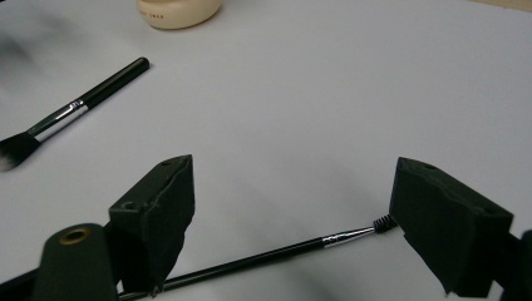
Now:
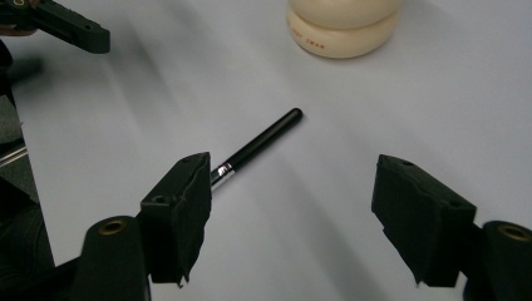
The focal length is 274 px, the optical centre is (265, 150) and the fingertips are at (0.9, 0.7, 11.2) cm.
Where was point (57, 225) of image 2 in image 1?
out of view
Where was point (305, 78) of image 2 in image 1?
[155, 44]
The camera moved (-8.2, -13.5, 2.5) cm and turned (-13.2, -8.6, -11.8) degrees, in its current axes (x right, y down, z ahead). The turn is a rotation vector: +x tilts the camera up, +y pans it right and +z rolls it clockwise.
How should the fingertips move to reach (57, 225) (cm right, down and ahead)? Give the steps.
In image 1: out of view, so can't triangulate
Depth ≈ 21.9 cm
Right of the camera ≈ -16.9 cm
Down from the camera ≈ 6.1 cm
From the fingertips = (right, down, depth) - fingertips = (-16.9, 6.1, 21.9) - (0.9, 0.7, 11.2) = (-17.8, 5.4, 10.7) cm
Is that point where the fingertips would close? no
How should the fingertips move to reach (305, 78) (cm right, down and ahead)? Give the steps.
In image 1: (155, 44)
Lens distortion: small
With the camera's turn undone = (155, 44) rotated by (13.2, 8.6, 11.8) degrees = (221, -49)
Shift in y = -49 - 78 = -127 px
Pixels from centre = -49 - 150 = -199 px
Depth = (focal length × move down - pixels from centre × move ahead) / shift = (274 × (-13.5) - (-199) × 2.5) / (-127) = (-3699 - (-497.5)) / (-127) = -3201.5 / (-127) = 25.2 cm
Right of the camera = (x - centre x) × depth / focal length = (305 - 265) × 25.2 / 274 = 3.7 cm
Down from the camera = (y - centre y) × depth / focal length = (78 - 150) × 25.2 / 274 = -6.6 cm
From the fingertips = (right, down, depth) - fingertips = (3.7, -6.6, 25.2) - (0.9, 0.7, 11.2) = (2.8, -7.3, 14.0) cm
Is that point where the fingertips would close? no
